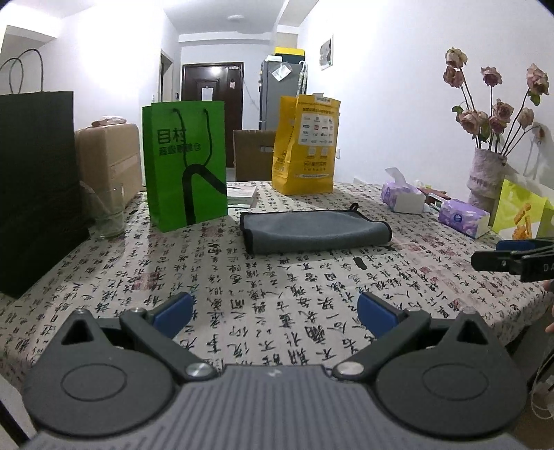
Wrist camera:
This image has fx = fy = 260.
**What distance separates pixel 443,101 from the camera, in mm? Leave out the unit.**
874

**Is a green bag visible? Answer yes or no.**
yes

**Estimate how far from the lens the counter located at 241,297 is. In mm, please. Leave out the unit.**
340

